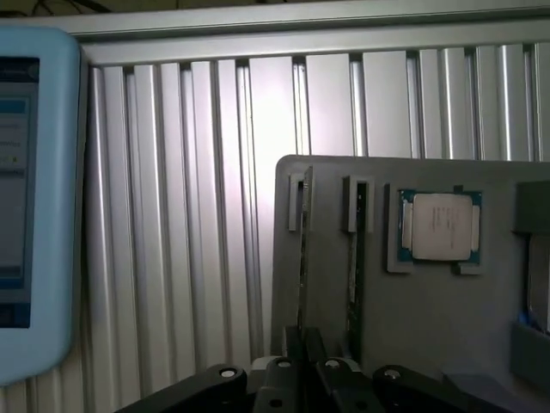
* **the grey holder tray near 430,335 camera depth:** 9 in.
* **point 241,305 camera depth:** 9 in.
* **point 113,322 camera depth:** 9 in.
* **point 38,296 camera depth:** 8 in.
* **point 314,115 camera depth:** 9 in.
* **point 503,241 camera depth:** 9 in.
